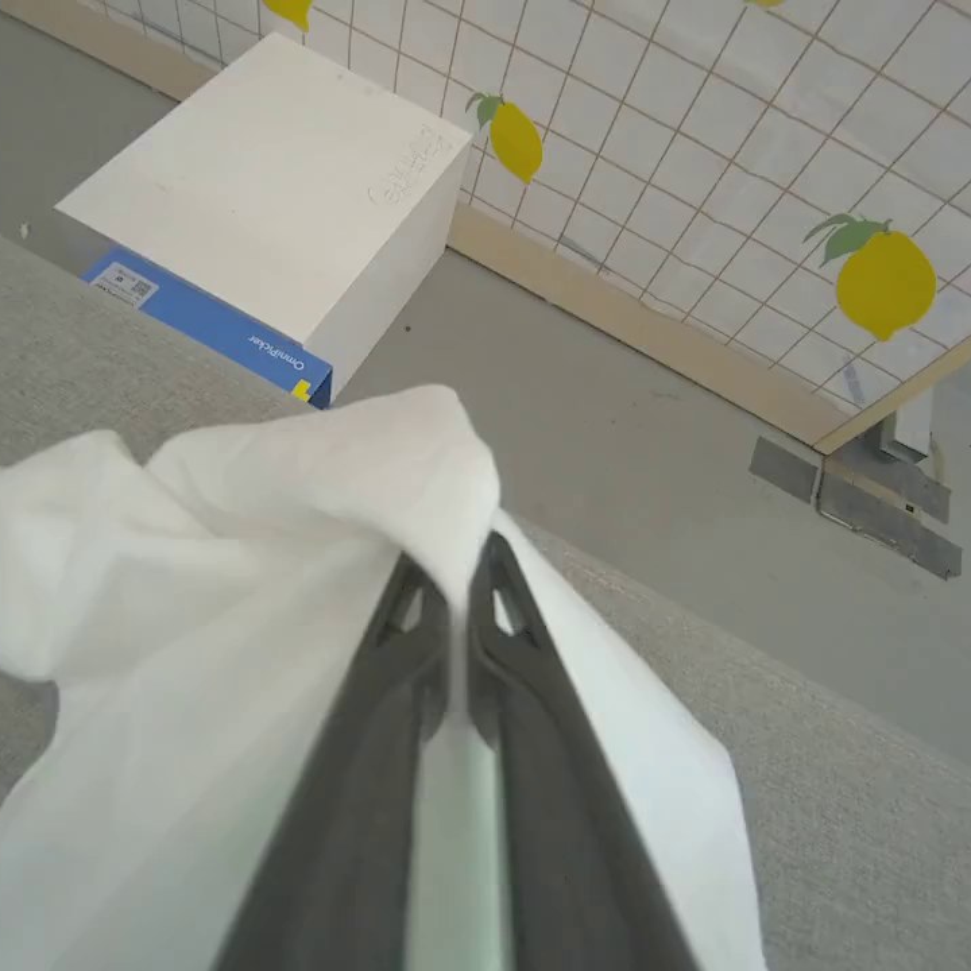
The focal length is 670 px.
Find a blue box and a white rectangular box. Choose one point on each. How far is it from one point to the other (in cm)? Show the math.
Blue box: at (124, 274), depth ≈ 49.4 cm
White rectangular box: at (279, 193), depth ≈ 55.3 cm
Offset across the image ≈ 13.4 cm
Depth offset = 55.3 - 49.4 = 5.9 cm
Distance = √(offset across the image² + depth offset²) = √(13.4² + 5.9²) = 14.6 cm
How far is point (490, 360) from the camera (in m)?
0.705
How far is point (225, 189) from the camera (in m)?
0.546
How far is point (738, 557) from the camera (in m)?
0.648
